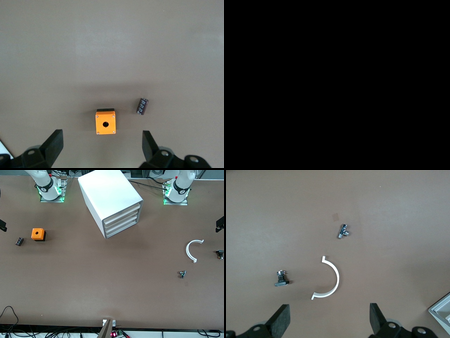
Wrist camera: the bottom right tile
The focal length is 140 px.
In the left-right direction, the white curved clip at 338,277 is displaced from the claw by 0.6 cm to the right.
The distance between the camera and the white curved clip at 338,277 comes out to 56.7 cm.
